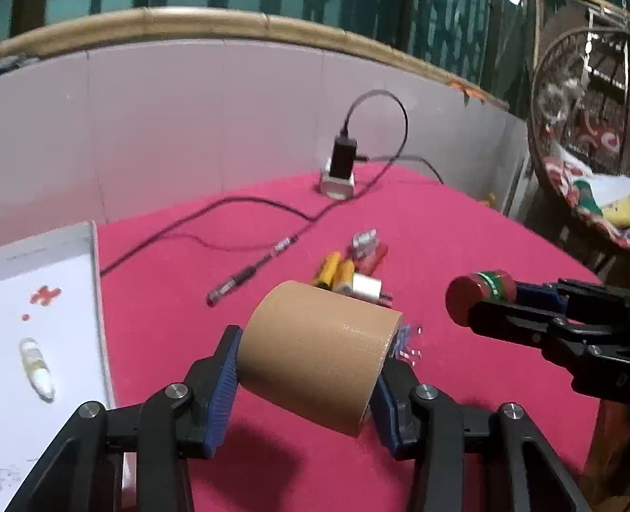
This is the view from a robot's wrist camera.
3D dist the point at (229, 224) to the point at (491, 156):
1.492 metres
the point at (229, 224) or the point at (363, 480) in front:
The point at (363, 480)
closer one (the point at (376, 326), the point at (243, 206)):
The point at (376, 326)
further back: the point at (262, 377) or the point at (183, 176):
The point at (183, 176)
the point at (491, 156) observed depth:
1.345 metres
